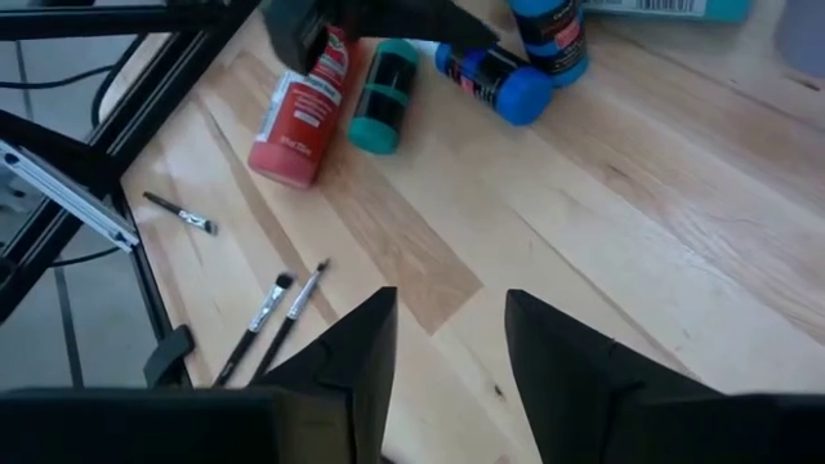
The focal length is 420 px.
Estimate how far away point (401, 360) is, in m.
0.259
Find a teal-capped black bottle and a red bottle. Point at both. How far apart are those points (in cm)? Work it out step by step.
Teal-capped black bottle: pixel (384, 94), depth: about 28.7 cm
Red bottle: pixel (303, 110), depth: about 30.5 cm
Offset across the image: about 6.1 cm
Depth offset = 30.5 - 28.7 = 1.8 cm
Straight-line distance = sqrt(offset across the image^2 + depth offset^2) = sqrt(6.1^2 + 1.8^2) = 6.4 cm
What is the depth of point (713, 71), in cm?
22.1
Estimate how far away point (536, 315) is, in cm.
8.7
